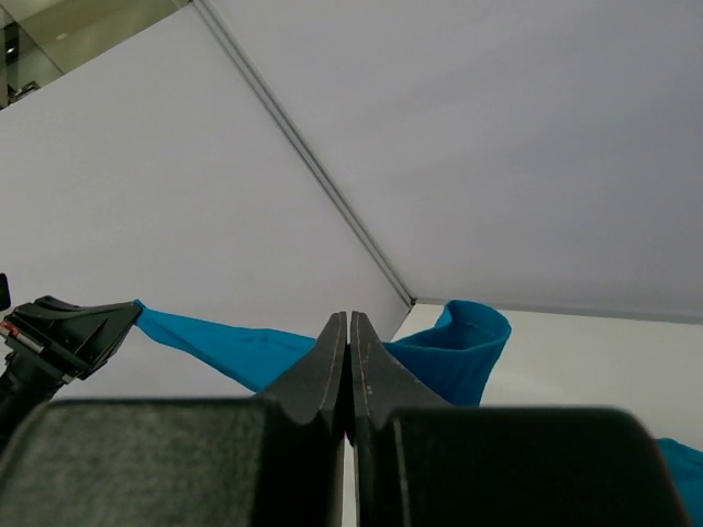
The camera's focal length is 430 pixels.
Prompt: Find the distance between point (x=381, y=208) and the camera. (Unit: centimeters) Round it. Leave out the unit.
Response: 108

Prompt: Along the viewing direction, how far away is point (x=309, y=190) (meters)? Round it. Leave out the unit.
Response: 1.10

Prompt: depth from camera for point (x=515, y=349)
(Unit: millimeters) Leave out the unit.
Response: 931

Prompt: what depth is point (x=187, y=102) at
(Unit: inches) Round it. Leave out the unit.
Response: 35

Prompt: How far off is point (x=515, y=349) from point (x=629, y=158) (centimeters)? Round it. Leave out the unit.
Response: 45

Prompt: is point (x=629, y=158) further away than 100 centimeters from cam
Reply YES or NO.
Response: NO

